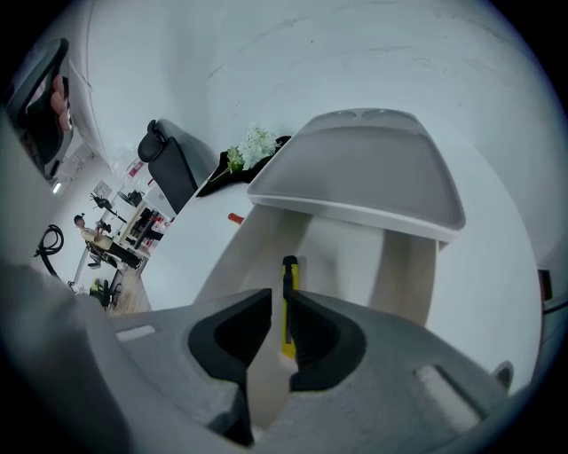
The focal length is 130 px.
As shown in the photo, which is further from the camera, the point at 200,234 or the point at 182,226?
the point at 182,226

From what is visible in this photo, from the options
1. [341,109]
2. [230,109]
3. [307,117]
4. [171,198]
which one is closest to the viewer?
[341,109]

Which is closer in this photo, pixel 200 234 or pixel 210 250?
pixel 210 250

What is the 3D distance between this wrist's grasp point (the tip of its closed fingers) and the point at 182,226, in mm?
412

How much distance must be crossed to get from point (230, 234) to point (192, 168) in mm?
721

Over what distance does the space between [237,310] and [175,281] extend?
31.7 cm

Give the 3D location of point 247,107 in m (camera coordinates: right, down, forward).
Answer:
(-0.110, -0.364, 0.330)

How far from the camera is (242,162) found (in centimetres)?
31.9

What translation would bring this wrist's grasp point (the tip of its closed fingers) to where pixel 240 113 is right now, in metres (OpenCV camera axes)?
(-0.132, -0.419, 0.245)

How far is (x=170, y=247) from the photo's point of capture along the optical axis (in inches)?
13.24

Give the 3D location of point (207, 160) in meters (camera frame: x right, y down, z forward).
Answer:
(-0.395, -0.336, 0.608)

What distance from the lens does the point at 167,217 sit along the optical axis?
1.25m

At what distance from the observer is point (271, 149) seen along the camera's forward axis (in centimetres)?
31.7

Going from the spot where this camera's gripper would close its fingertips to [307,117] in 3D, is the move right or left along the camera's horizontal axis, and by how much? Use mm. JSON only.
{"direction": "right", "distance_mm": 74}

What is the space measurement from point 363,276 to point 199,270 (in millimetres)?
299

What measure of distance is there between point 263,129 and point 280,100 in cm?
11.0

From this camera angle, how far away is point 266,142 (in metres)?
0.31

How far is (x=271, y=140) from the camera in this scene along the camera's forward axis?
320 millimetres

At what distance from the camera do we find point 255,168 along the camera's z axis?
300 mm

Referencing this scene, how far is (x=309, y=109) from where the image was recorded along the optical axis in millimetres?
283

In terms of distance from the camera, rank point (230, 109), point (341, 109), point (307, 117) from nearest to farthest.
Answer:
point (341, 109)
point (307, 117)
point (230, 109)

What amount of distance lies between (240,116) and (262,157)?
0.742 ft

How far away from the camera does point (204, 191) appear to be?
407mm

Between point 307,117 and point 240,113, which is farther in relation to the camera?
point 240,113

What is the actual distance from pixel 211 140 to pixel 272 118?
12.63 inches

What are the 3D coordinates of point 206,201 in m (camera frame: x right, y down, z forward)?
(-0.242, -0.074, 0.388)
